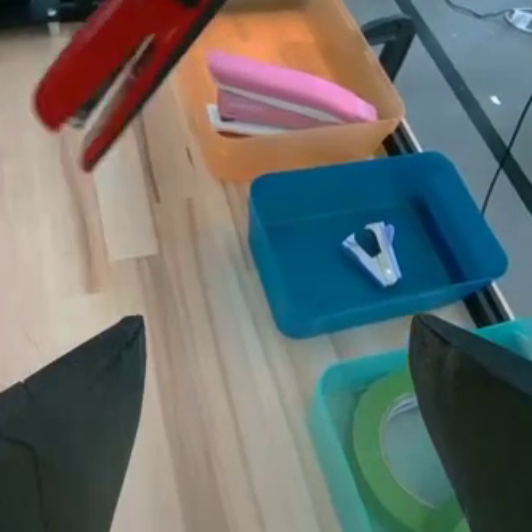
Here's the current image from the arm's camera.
| the stapler remover located at column 377, row 252 forward distance from tips along the gripper's pointing direction | 0.336m |
| sideways alignment to the stapler remover located at column 377, row 252 | right by 0.116m |
